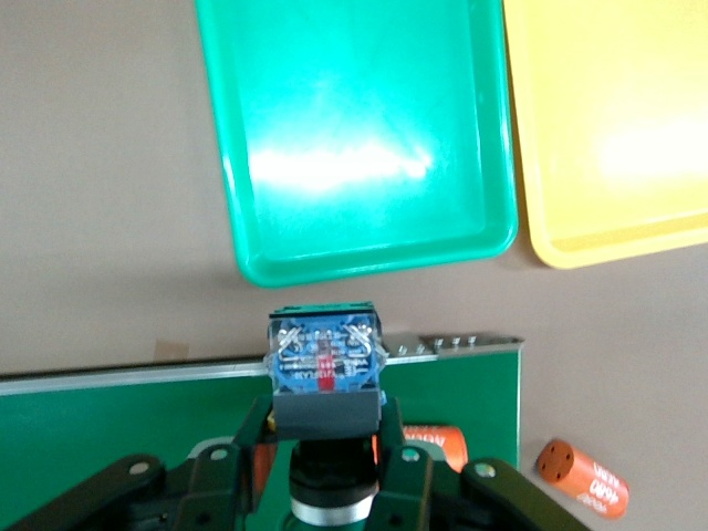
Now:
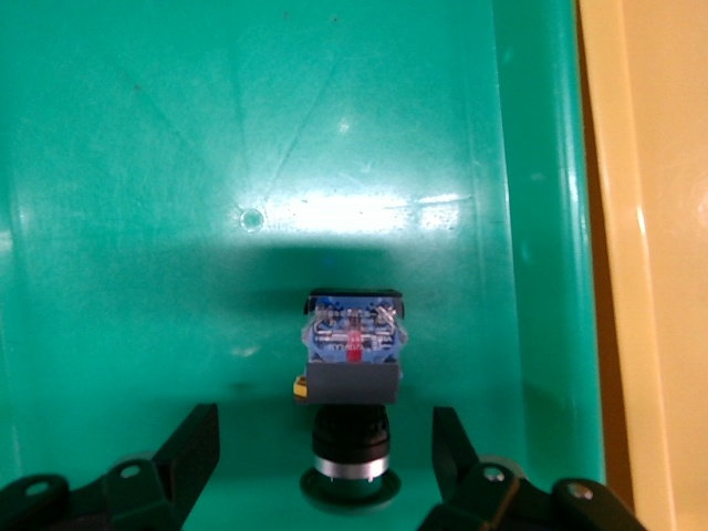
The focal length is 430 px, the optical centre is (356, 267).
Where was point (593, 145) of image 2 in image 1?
[507, 46]
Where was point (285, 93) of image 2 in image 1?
[374, 24]
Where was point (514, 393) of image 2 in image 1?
[477, 166]
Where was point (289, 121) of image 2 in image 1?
[375, 37]
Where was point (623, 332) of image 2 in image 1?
[520, 126]
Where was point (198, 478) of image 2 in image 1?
on the gripper
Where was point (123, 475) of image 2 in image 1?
on the gripper
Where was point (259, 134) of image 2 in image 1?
[362, 43]
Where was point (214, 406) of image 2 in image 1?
on the gripper
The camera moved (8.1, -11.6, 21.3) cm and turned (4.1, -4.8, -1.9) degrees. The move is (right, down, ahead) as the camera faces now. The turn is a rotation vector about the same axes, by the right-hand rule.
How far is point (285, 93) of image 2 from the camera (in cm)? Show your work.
Match in image 1: (374, 24)
Lens distortion: small
Corrected for the turn = (374, 24) rotated by (-4.1, 4.8, 1.9) degrees = (416, 63)
Disparity in x = 416 − 285 = 131 px
Pixels from centre = 416 − 356 = 60 px
Depth = (focal length × move right − pixels from centre × move ahead) ÷ disparity = (430 × 8.1 − 60 × 21.3) ÷ 131 = (3483 − 1278) ÷ 131 = 2205 ÷ 131 = 16.8 cm
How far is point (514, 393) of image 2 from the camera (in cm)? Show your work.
Match in image 1: (477, 166)
Lens distortion: small
Corrected for the turn = (477, 166) rotated by (-4.1, 4.8, 1.9) degrees = (518, 200)
Disparity in y = 200 − 393 = -193 px
Pixels from centre = 200 − 267 = -67 px
Depth = (focal length × move down − pixels from centre × move ahead) ÷ disparity = (430 × (-11.6) − (-67) × 21.3) ÷ (-193) = (-4988 − (-1427.1)) ÷ (-193) = -3560.9 ÷ (-193) = 18.5 cm
